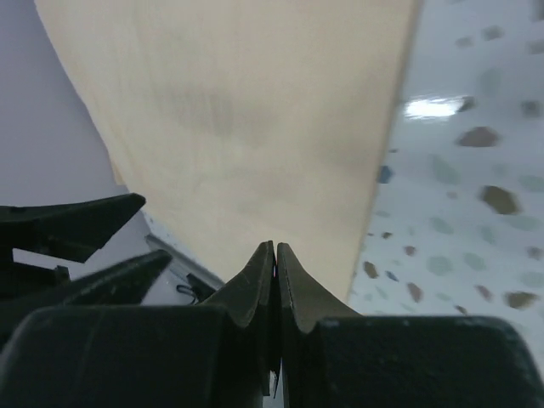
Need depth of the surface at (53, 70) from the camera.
Roughly 23.5 inches from the viewpoint.
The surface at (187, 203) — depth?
Somewhere near 20.0 inches.
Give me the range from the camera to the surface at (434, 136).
The surface at (434, 136) sits about 7.6 inches away.
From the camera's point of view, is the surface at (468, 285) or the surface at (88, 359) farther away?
The more distant is the surface at (468, 285).
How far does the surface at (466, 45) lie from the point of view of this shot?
It's 6.2 inches away.
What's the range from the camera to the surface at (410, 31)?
Somewhere near 6.7 inches.
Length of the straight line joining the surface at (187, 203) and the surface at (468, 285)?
Best guess: 15.5 inches.
